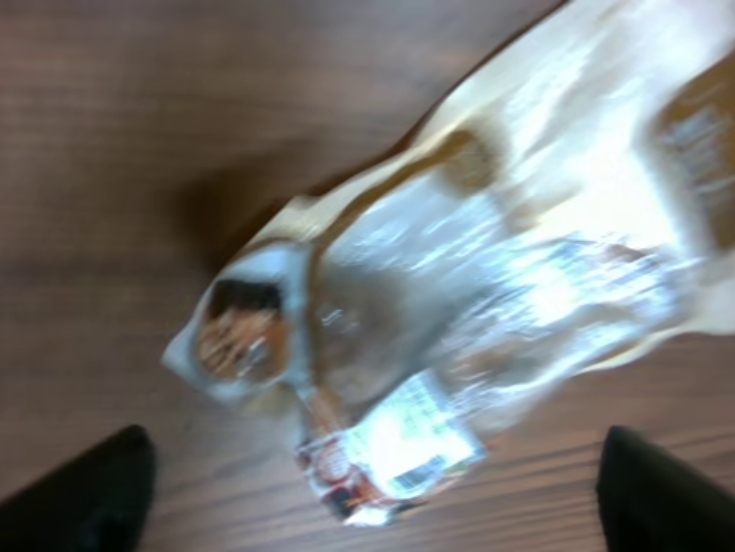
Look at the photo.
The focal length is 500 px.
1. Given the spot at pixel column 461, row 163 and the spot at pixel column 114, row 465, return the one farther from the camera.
spot at pixel column 461, row 163
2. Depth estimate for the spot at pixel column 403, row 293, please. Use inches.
6.9
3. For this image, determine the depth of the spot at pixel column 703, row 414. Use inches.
9.2
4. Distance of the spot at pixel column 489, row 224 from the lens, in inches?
6.8
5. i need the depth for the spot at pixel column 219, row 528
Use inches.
9.0
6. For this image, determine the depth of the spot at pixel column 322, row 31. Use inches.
6.1
